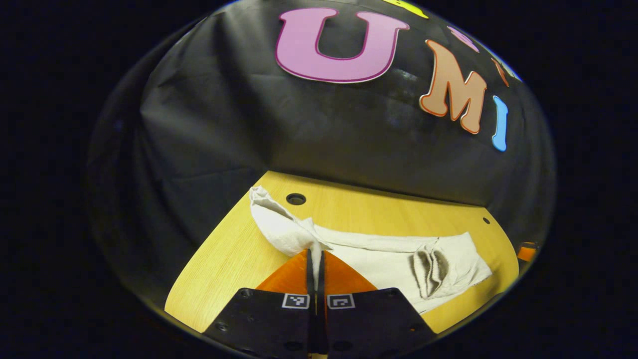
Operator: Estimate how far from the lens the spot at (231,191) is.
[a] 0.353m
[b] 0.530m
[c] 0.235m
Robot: b
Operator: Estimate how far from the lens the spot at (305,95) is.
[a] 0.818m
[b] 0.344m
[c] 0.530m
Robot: b
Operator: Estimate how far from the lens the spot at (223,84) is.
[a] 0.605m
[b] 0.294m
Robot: b
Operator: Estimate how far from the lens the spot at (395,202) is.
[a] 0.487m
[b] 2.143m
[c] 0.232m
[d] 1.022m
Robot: a
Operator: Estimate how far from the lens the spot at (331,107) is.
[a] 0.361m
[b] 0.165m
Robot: a
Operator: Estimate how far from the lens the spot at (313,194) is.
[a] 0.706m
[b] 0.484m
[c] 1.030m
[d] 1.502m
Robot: b
